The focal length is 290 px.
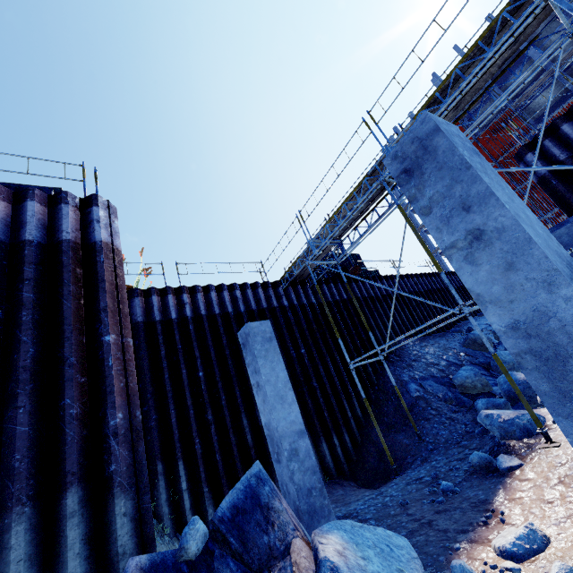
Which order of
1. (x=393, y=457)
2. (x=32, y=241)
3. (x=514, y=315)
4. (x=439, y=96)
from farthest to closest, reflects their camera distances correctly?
(x=393, y=457) → (x=439, y=96) → (x=32, y=241) → (x=514, y=315)

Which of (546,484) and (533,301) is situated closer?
(533,301)

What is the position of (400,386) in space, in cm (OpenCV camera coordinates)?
(459, 402, 1152)

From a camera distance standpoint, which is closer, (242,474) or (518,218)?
(518,218)

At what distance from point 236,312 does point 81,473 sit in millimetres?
7300

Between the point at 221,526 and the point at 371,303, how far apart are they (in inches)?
503

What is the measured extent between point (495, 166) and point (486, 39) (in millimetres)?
33761

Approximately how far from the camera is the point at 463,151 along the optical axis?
2.62 metres

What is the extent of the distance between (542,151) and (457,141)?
32.6 feet

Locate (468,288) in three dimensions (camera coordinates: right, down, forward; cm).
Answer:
(163, 2, 256)

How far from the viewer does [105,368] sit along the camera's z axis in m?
4.49

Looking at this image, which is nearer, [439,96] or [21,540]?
[21,540]

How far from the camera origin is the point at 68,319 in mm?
4605

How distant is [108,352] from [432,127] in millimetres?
5335

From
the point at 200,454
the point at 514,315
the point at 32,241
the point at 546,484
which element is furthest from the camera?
the point at 200,454

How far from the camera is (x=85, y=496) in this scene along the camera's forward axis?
3.73 meters

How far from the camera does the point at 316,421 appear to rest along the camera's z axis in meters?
9.97

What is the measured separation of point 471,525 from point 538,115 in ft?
150

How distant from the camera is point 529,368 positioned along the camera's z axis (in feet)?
7.32

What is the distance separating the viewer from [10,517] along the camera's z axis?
3.33m

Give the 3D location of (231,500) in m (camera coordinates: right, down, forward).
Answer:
(-0.64, 2.46, 3.30)

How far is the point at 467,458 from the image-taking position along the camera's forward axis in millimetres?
6723

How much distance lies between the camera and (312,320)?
12.3 metres
